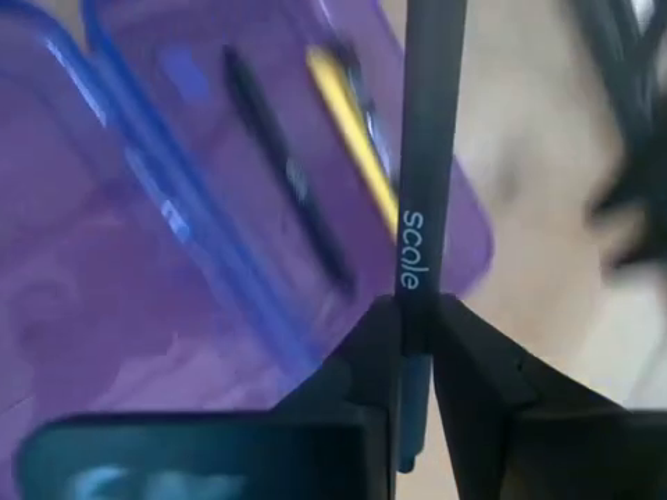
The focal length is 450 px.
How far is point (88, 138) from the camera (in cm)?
17.5
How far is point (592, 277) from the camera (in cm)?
39.2
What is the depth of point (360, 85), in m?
0.246
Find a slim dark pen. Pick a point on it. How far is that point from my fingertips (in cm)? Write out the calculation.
Where the fingertips would meet: at (410, 327), depth ≈ 10.9 cm
Slim dark pen: at (248, 97), depth ≈ 21.4 cm
Ahead = object depth - fingertip depth = 21.4 - 10.9 = 10.5 cm
Right of the fingertips ≈ -6.7 cm
Down from the fingertips ≈ -9.1 cm
Total distance = √(ahead² + right² + down²) = √(10.5² + (-6.7)² + (-9.1)²) = 15.4 cm
